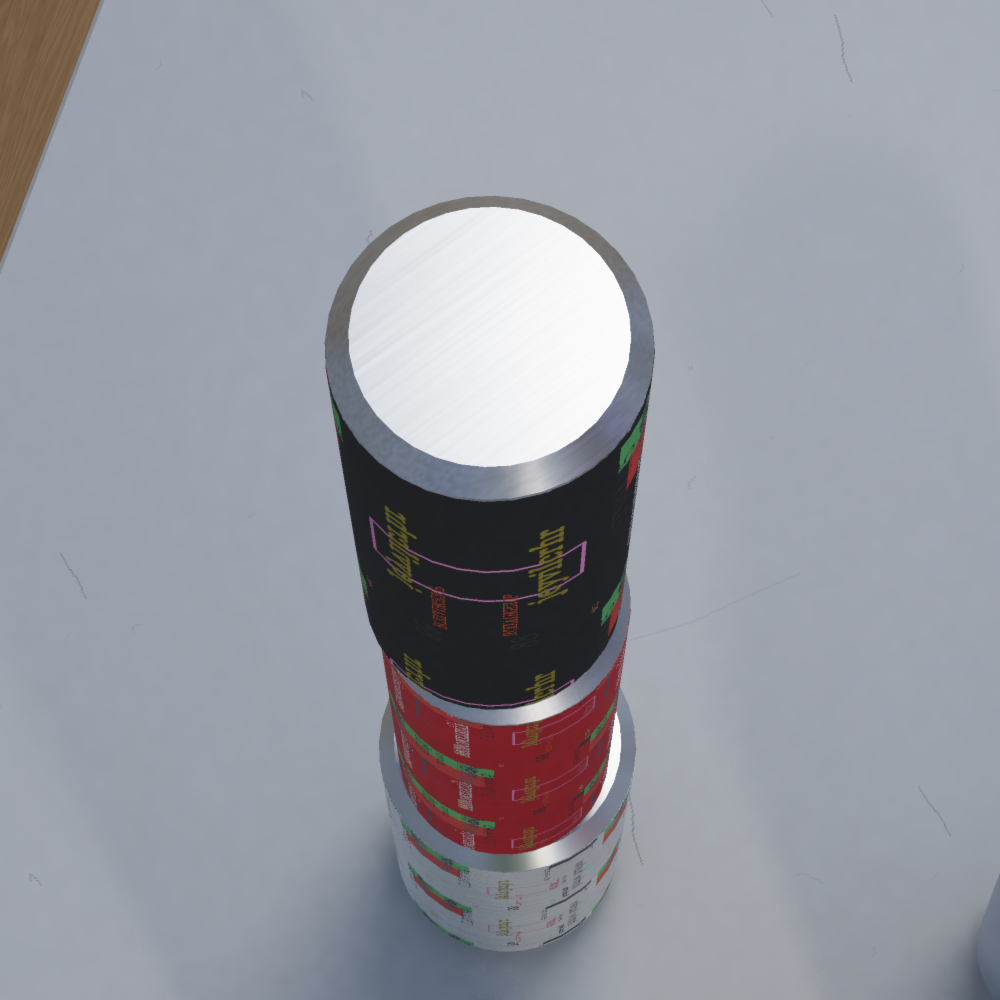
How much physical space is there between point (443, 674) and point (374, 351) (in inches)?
4.41

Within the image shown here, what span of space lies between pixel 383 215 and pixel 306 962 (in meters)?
0.244

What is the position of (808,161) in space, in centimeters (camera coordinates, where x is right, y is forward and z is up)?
(10.1, 86.4, 11.1)

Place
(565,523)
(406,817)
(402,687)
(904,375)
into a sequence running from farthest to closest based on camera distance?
1. (904,375)
2. (406,817)
3. (402,687)
4. (565,523)

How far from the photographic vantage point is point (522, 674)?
510 mm

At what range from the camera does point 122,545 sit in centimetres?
82.0

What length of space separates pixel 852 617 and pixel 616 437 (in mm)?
407

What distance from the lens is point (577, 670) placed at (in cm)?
52.7

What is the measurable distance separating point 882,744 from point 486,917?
0.478 feet

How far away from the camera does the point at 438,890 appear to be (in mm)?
717

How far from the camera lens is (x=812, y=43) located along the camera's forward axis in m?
0.879

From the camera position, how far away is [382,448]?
41.6cm

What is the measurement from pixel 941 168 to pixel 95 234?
0.277 meters

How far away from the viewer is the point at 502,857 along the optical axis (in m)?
0.664

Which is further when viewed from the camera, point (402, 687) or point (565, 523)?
point (402, 687)

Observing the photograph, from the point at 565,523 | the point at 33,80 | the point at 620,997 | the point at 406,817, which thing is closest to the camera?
the point at 565,523

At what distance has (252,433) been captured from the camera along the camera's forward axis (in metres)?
0.832

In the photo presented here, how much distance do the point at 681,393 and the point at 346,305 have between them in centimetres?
42.2

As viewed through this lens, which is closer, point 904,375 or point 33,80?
point 904,375

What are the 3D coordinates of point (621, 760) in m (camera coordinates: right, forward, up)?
(0.031, 0.672, -0.066)

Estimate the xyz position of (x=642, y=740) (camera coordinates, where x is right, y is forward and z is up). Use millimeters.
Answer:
(43, 798, -73)

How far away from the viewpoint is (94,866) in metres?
0.786

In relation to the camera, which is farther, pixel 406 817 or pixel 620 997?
pixel 620 997
